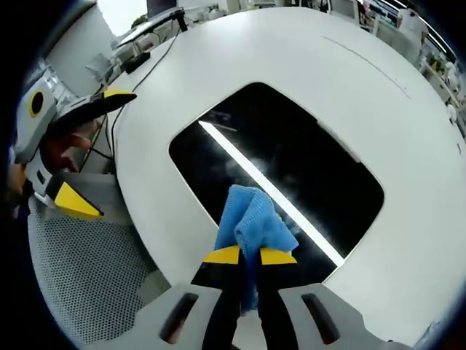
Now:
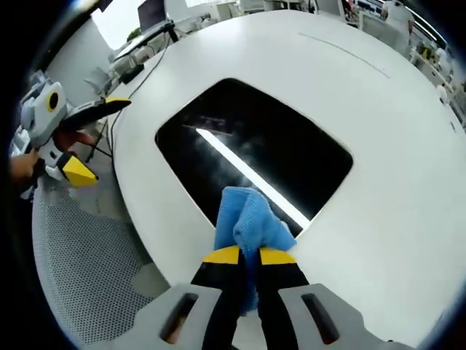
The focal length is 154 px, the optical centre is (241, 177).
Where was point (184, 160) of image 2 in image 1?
[207, 182]
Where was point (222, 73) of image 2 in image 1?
[245, 72]
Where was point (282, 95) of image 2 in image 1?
[317, 110]
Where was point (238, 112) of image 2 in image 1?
[271, 127]
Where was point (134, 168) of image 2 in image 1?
[140, 180]
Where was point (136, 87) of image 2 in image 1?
[141, 78]
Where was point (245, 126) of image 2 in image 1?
[280, 146]
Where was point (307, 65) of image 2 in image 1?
[337, 75]
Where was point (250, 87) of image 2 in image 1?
[282, 95]
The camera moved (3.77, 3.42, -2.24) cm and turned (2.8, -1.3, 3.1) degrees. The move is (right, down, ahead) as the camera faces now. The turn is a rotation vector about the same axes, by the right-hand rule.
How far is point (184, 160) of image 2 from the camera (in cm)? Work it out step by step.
Match in image 1: (207, 182)
Lens distortion: small
Corrected for the turn = (207, 182) rotated by (-2.8, 1.3, -3.1) degrees = (211, 191)
Disparity in y = 191 - 160 = 31 px
Pixels from centre = 191 - 177 = 14 px
Depth = (focal length * move down - pixels from centre * move ahead) / disparity = (154 * 3.42 - 14 * (-2.24)) / 31 = (526.68 - (-31.36)) / 31 = 558.04 / 31 = 18.0 cm
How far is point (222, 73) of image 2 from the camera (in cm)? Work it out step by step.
Match in image 1: (245, 72)
Lens distortion: too large to triangulate
Depth ≈ 23.4 cm
